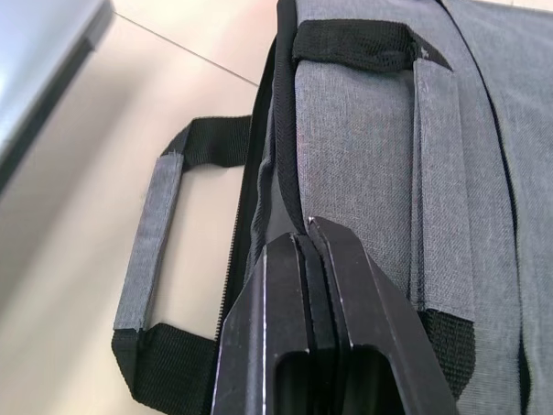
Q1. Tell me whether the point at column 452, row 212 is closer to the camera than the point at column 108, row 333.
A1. Yep.

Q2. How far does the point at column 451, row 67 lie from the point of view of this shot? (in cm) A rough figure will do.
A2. 15

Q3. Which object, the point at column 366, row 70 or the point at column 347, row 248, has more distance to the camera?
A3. point at column 366, row 70

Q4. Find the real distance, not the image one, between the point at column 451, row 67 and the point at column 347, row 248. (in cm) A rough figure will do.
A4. 12

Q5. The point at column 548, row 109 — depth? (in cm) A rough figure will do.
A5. 15

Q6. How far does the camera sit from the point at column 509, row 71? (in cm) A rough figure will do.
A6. 15

